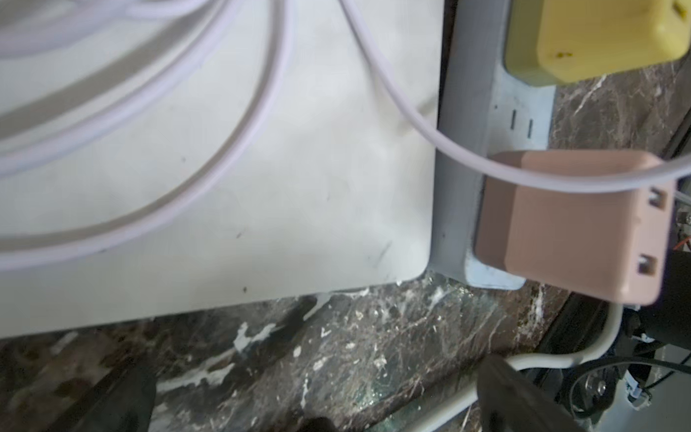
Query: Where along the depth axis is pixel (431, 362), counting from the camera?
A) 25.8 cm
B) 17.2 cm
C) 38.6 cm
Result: B)
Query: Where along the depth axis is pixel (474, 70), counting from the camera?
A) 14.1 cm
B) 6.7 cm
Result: A)
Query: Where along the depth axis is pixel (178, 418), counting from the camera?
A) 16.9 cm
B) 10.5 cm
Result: B)
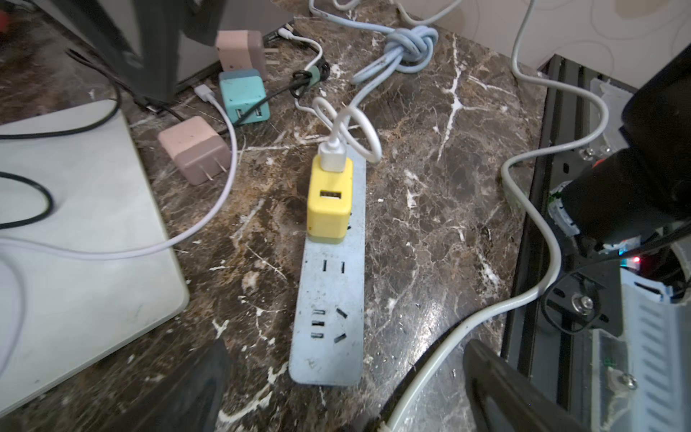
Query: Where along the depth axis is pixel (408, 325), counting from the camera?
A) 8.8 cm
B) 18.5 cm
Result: B)
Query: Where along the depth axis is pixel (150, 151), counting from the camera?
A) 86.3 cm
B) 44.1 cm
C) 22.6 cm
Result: C)
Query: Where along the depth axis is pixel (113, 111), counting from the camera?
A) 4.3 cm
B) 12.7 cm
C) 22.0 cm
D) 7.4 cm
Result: C)
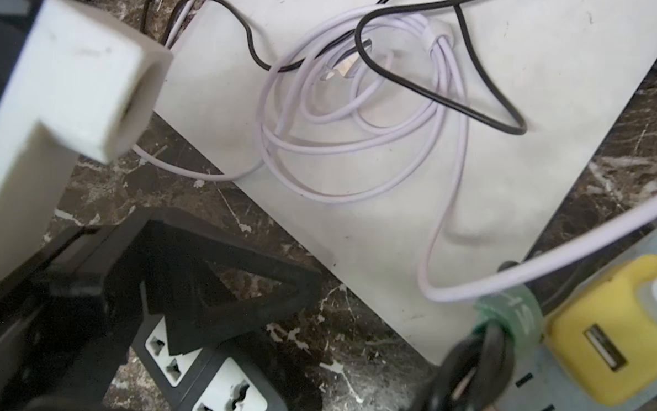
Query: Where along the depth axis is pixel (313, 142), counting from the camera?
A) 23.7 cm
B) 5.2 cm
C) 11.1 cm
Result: A)
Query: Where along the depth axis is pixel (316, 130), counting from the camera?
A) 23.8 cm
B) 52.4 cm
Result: A)
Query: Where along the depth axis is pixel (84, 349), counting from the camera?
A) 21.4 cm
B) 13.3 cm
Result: B)
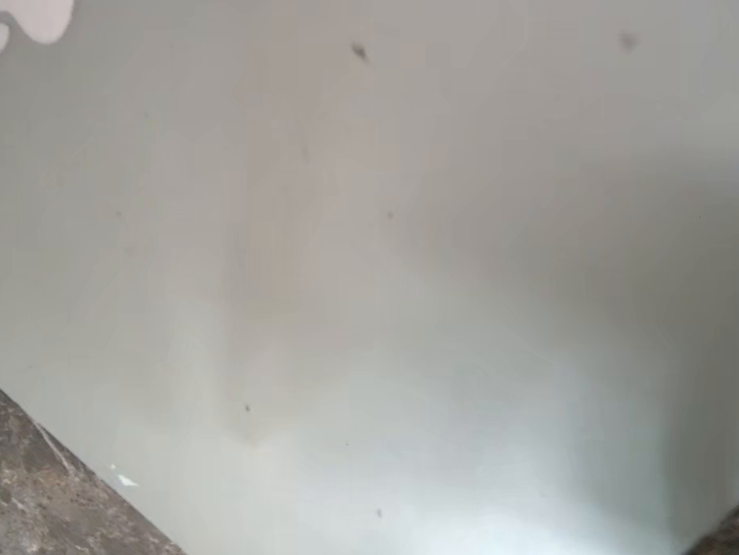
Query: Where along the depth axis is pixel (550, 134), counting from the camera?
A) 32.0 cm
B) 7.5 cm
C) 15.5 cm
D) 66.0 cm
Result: B)
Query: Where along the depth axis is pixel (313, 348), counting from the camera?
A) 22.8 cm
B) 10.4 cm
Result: B)
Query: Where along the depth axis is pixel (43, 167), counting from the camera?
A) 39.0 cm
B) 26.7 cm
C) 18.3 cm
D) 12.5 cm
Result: D)
